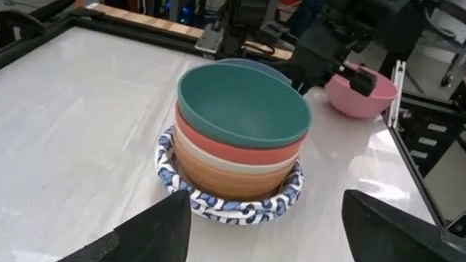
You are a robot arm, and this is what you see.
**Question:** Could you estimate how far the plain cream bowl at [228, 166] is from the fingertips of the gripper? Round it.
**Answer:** 21 cm

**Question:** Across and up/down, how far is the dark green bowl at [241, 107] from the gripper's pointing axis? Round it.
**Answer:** 1 cm to the left, 3 cm down

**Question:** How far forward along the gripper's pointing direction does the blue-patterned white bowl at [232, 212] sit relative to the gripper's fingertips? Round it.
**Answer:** 20 cm

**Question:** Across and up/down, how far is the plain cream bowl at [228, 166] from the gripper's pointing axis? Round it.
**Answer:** 2 cm to the left, 7 cm down

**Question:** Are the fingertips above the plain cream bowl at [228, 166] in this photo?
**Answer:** No

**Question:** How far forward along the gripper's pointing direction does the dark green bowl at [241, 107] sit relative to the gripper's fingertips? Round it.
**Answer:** 30 cm

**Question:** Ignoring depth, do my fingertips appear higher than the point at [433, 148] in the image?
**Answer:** No

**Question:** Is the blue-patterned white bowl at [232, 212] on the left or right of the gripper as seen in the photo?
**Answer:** Left

